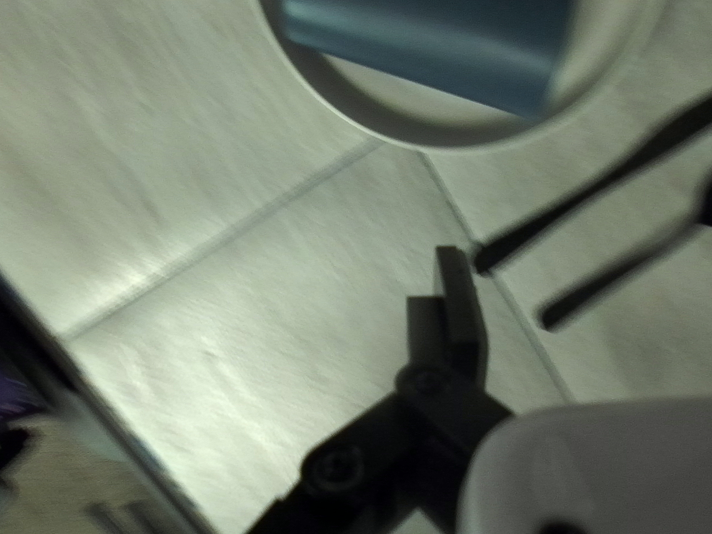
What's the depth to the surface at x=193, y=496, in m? Approximately 0.494 m
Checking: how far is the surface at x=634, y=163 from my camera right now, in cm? Approximately 38.3 cm
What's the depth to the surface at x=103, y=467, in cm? Approximately 154.2 cm
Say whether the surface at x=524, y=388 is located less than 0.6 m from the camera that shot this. Yes
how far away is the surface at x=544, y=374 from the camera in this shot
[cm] Approximately 43.3 cm
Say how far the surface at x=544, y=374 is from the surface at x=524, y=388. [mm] Approximately 18 mm
